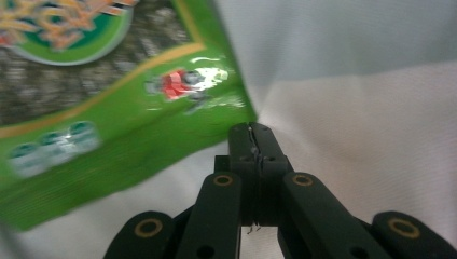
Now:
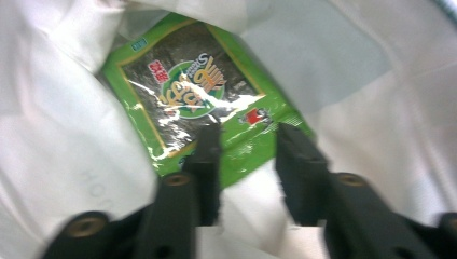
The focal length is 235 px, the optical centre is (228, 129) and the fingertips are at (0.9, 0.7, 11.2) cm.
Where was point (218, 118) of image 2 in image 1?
[107, 74]
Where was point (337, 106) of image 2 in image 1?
[304, 86]
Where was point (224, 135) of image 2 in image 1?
[118, 110]
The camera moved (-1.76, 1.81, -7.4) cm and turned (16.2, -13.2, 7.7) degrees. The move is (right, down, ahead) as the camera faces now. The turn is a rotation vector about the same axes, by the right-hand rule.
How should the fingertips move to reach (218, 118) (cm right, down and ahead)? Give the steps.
Same point in image 1: (107, 74)
Lens distortion: small
With the camera's turn undone = (107, 74) rotated by (-16.2, 13.2, -7.7) degrees = (169, 155)
Shift in x = 169 - 218 = -49 px
Pixels from centre = 169 - 228 = -59 px
Depth = (focal length × move right - pixels from centre × move ahead) / shift = (235 × (-1.76) - (-59) × (-7.4)) / (-49) = (-413.6 - 436.6) / (-49) = -850.2 / (-49) = 17.4 cm
Right of the camera = (x - centre x) × depth / focal length = (218 - 228) × 17.4 / 235 = -0.7 cm
Down from the camera = (y - centre y) × depth / focal length = (118 - 129) × 17.4 / 235 = -0.8 cm
From the fingertips = (right, down, depth) - fingertips = (-0.7, -0.8, 17.4) - (0.9, 0.7, 11.2) = (-1.6, -1.5, 6.2) cm
Is that point where the fingertips would close? no
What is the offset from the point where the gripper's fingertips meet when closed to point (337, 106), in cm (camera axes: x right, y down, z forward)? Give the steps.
Same point in image 1: (304, 86)
Lens distortion: small
With the camera's turn undone = (304, 86) rotated by (-16.2, 13.2, -7.7) degrees = (365, 138)
Shift in y = 138 - 106 = 32 px
Pixels from centre = 138 - 129 = 9 px
Depth = (focal length × move down - pixels from centre × move ahead) / shift = (235 × 1.81 - 9 × (-7.4)) / 32 = (425.35 - (-66.6)) / 32 = 491.95 / 32 = 15.4 cm
Right of the camera = (x - centre x) × depth / focal length = (337 - 228) × 15.4 / 235 = 7.1 cm
Down from the camera = (y - centre y) × depth / focal length = (106 - 129) × 15.4 / 235 = -1.5 cm
From the fingertips = (right, down, depth) - fingertips = (7.1, -1.5, 15.4) - (0.9, 0.7, 11.2) = (6.2, -2.2, 4.2) cm
Is that point where the fingertips would close? no
